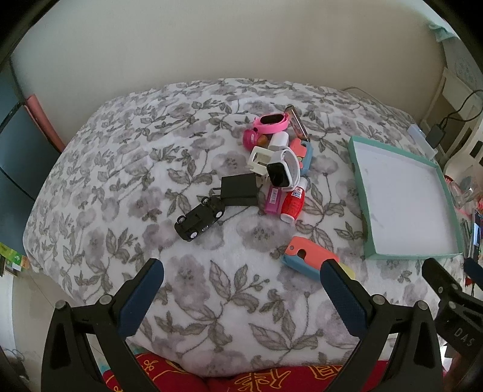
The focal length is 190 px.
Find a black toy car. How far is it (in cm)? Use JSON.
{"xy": [188, 226], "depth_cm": 23.5}
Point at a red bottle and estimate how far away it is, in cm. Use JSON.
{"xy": [294, 202], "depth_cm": 25.0}
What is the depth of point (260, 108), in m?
0.390
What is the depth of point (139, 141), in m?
0.378
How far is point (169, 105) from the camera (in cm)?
44.3
